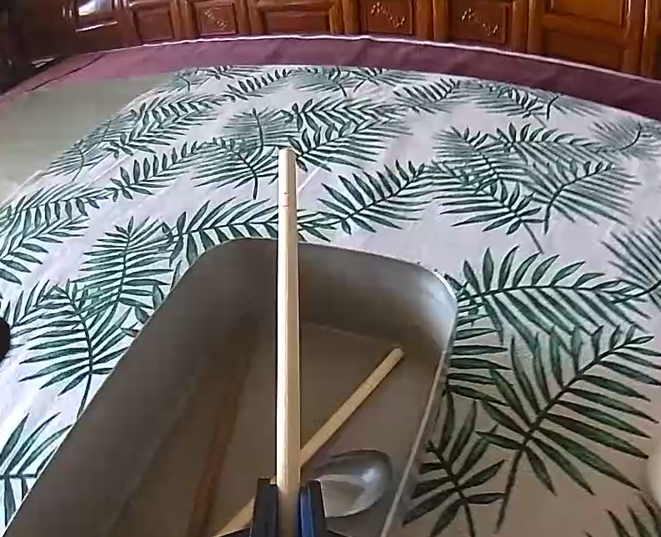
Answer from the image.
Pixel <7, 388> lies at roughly 10 inches from the camera.
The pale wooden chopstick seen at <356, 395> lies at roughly 9 inches from the camera.
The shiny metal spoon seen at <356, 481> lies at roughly 8 inches from the camera.
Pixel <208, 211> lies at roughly 15 inches from the camera.
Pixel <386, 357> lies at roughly 10 inches from the camera.
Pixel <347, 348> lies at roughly 10 inches from the camera.
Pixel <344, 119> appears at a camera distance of 19 inches.
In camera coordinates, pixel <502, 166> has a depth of 16 inches.
